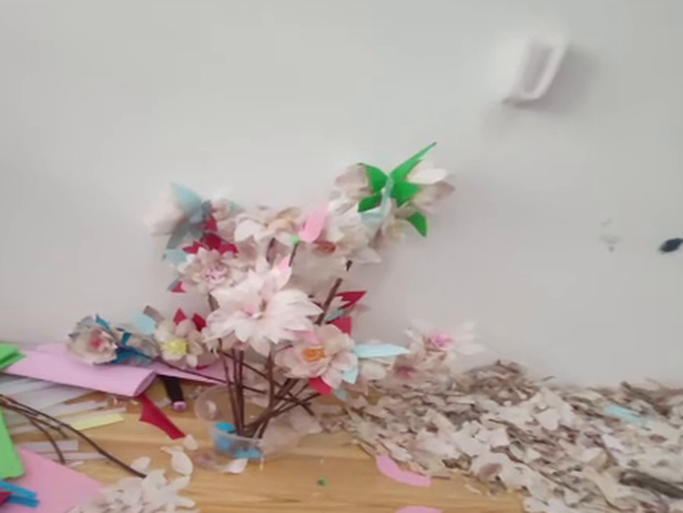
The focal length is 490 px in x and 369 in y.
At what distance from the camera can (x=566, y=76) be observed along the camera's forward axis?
0.529 meters

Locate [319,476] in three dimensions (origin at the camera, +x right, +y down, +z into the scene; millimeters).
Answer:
(-16, 256, 387)

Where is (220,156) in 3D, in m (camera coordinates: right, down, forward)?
(-0.141, -0.145, 0.607)

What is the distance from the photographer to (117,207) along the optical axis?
0.598 meters

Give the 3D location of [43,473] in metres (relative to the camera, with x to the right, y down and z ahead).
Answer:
(-0.240, 0.226, 0.324)

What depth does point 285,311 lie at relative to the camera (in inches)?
14.55

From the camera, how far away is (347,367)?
0.402 m

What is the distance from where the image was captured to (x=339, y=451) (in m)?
0.430

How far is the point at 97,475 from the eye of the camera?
0.334m

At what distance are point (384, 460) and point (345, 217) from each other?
30.0 cm

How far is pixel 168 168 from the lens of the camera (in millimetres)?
606

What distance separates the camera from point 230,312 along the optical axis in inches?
14.99

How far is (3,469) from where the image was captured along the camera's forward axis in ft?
1.034
